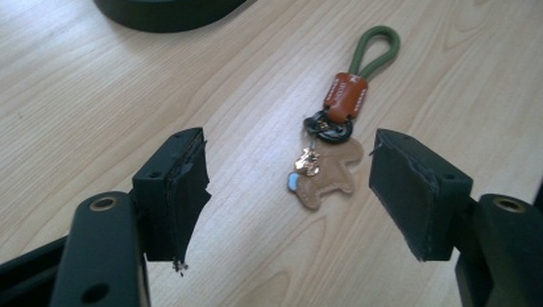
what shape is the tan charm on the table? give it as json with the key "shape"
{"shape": "animal"}
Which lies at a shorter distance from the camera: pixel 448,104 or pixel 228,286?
pixel 228,286
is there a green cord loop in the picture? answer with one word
yes
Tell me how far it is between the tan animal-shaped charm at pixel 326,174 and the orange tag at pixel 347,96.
5.8 cm
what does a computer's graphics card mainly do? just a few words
renders images for the display
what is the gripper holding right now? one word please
nothing
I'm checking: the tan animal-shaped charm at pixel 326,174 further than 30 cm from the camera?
nope
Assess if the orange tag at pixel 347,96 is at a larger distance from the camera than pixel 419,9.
nope
